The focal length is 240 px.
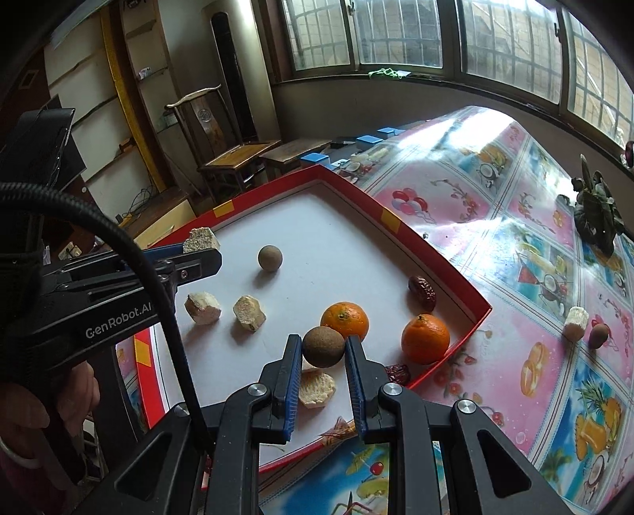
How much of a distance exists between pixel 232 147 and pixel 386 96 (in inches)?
43.04

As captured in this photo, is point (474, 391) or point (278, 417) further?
point (474, 391)

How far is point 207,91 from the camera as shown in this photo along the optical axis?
109.7 cm

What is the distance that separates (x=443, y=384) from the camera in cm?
15.0

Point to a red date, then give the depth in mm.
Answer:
[422, 292], 181 mm

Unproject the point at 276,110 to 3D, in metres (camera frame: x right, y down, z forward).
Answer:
(-0.347, -1.392, 1.608)

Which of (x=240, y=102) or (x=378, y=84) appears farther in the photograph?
(x=240, y=102)

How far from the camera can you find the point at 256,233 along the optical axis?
0.261 meters

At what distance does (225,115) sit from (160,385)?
1761 mm

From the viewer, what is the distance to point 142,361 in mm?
160

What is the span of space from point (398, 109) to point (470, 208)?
119.5cm

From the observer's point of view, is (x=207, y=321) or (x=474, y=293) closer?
(x=474, y=293)

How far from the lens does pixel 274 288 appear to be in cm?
21.3

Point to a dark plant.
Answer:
(596, 216)

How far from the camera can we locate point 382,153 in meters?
0.316

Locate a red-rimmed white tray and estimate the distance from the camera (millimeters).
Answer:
[436,254], 185 millimeters

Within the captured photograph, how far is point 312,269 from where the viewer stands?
221 millimetres

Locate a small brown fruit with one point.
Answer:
(597, 336)

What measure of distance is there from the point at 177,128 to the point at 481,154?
182.2cm

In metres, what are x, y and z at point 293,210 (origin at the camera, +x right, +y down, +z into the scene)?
(-0.030, -0.084, 0.279)

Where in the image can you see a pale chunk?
(575,323)

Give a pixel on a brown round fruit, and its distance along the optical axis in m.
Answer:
[323,347], 0.113 m

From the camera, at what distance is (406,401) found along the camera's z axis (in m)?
0.070
